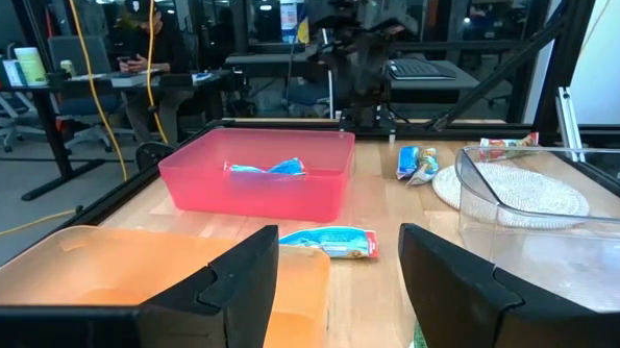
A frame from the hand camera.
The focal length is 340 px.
Query: What's the distance from my viewpoint to the spot at pixel (x=52, y=143)?
1: 8 ft
2: 17 ft
Result: 1
Query: State how much farther from the camera the spot at pixel (x=65, y=172) is than the spot at pixel (x=265, y=44).
1: 8 ft
2: 2 ft
3: 3 ft
4: 5 ft
Result: 4
Query: please estimate depth for the spot at pixel (x=196, y=103)
1: 71 ft
2: 34 ft
3: 8 ft
4: 16 ft
Result: 3
Query: i need the depth for the spot at pixel (x=183, y=110)
1: 16 ft
2: 8 ft
Result: 2
Query: What is the distance between the camera and the spot at pixel (x=182, y=81)?
1: 3 ft
2: 6 ft
Result: 2
